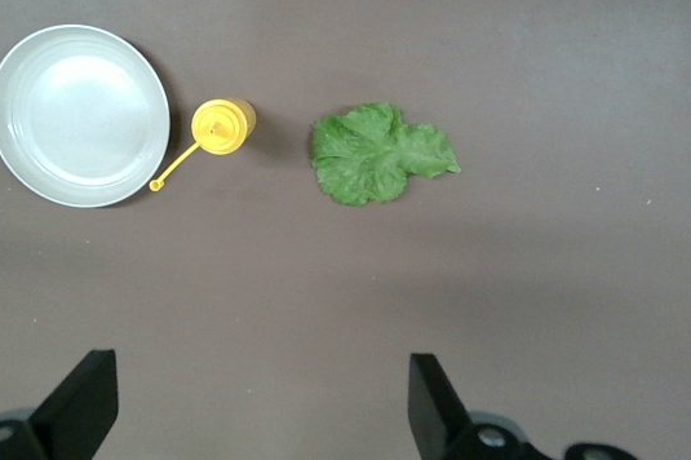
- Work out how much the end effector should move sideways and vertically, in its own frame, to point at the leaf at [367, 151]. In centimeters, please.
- Right 9.0 centimeters; up 4.8 centimeters.
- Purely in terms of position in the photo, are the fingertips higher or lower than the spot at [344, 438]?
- Higher.
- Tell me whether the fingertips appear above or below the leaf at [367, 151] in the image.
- Below.
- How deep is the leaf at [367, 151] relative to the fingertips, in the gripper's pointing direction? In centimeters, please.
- Approx. 40.7 centimeters.
